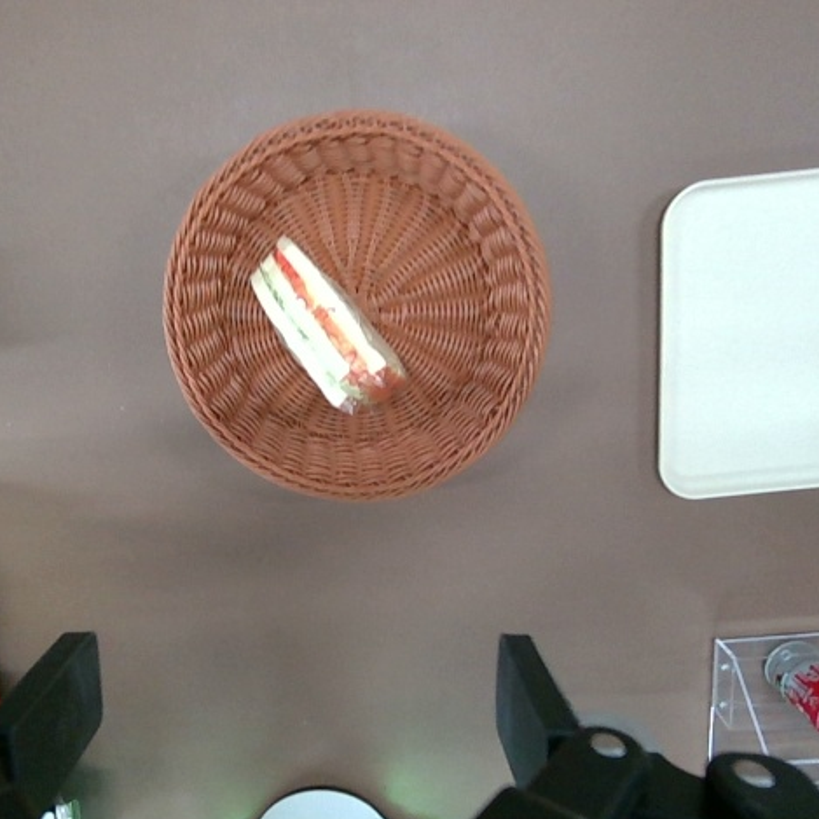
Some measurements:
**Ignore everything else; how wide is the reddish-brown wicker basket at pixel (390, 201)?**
Around 11.4 inches across.

